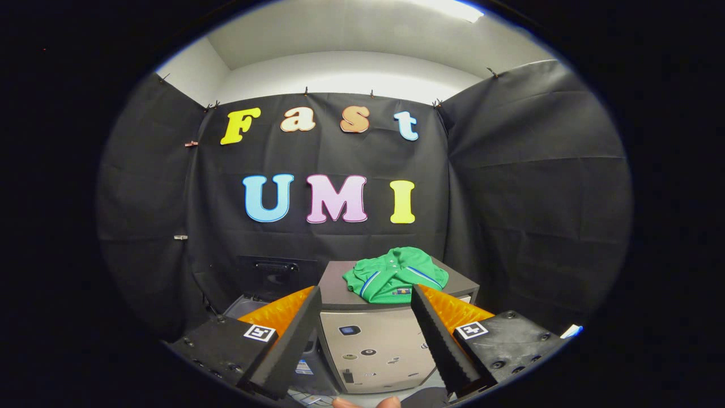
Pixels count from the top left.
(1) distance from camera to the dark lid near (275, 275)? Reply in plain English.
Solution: The dark lid near (275, 275) lies at roughly 0.596 m from the camera.
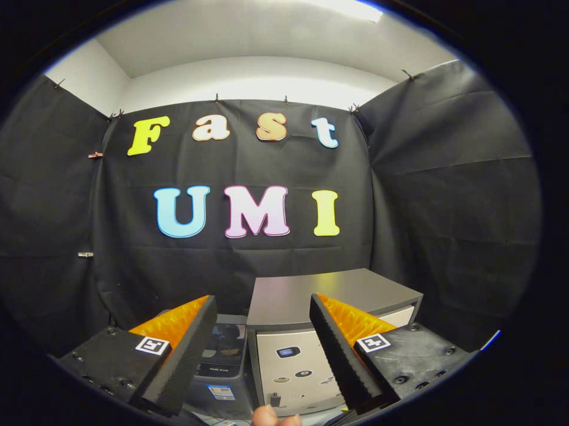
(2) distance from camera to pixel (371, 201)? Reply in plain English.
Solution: Pixel (371, 201) lies at roughly 1.150 m from the camera.
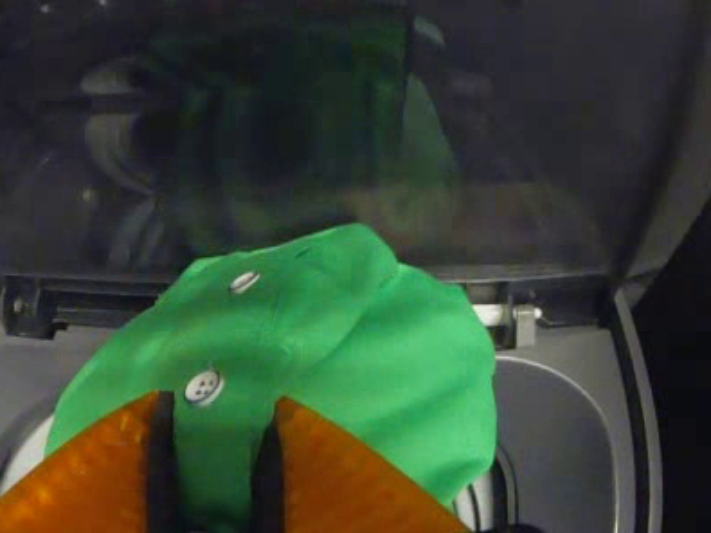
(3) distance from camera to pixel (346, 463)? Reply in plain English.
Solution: Pixel (346, 463) lies at roughly 0.113 m from the camera.
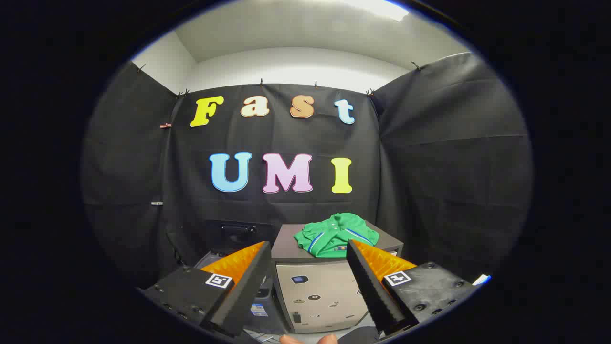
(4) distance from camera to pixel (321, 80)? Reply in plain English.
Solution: Pixel (321, 80) lies at roughly 1.192 m from the camera.
